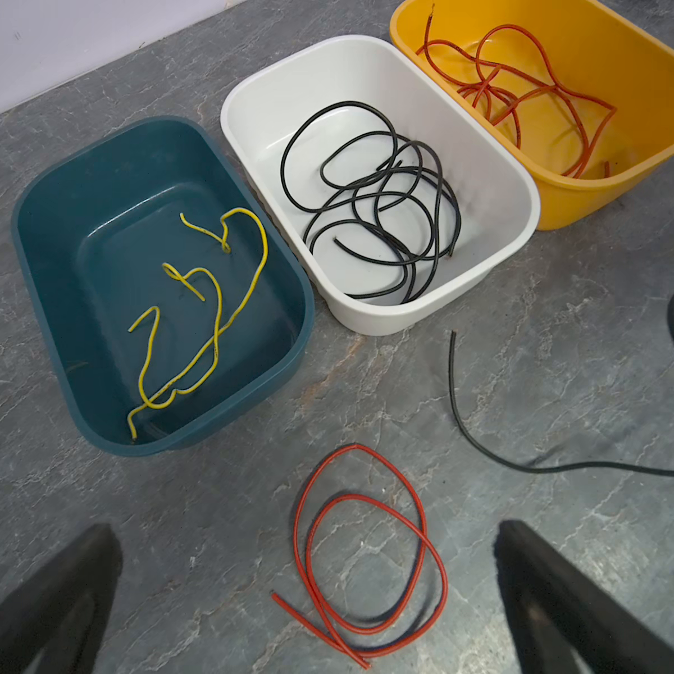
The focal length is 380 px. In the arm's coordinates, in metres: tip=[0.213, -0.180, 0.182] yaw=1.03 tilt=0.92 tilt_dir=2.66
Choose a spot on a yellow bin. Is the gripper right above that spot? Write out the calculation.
Yellow bin: at (608, 59)
Spot straight below the gripper: (315, 537)
Offset right in the image ≈ 0.266 m
Offset up in the image ≈ 0.345 m
Image right, in the arm's axes = (cos(yaw), sin(yaw)) = (cos(1.03), sin(1.03)) = (0.515, 0.857)
Image up, in the arm's axes = (-sin(yaw), cos(yaw)) = (-0.857, 0.515)
Move = offset right × image right + offset up × image up = 0.266 × (0.515, 0.857) + 0.345 × (-0.857, 0.515) = (-0.159, 0.406) m
Goal = tip + move = (0.213, -0.180) + (-0.159, 0.406) = (0.054, 0.226) m
Distance to move = √((-0.159)² + 0.406²) = 0.436 m
Lined up (within 0.02 m)? 0.436 ≥ 0.02, so no
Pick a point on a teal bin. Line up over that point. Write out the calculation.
Teal bin: at (98, 228)
Spot straight below the gripper: (315, 537)
Offset right in the image ≈ -0.194 m
Offset up in the image ≈ 0.242 m
Image right, in the arm's axes = (cos(yaw), sin(yaw)) = (cos(1.03), sin(1.03)) = (0.515, 0.857)
Image up, in the arm's axes = (-sin(yaw), cos(yaw)) = (-0.857, 0.515)
Move = offset right × image right + offset up × image up = -0.194 × (0.515, 0.857) + 0.242 × (-0.857, 0.515) = (-0.307, -0.042) m
Goal = tip + move = (0.213, -0.180) + (-0.307, -0.042) = (-0.094, -0.222) m
Distance to move = √((-0.307)² + (-0.042)²) = 0.310 m
Lined up to begin with (within 0.02 m)? 0.310 ≥ 0.02, so no
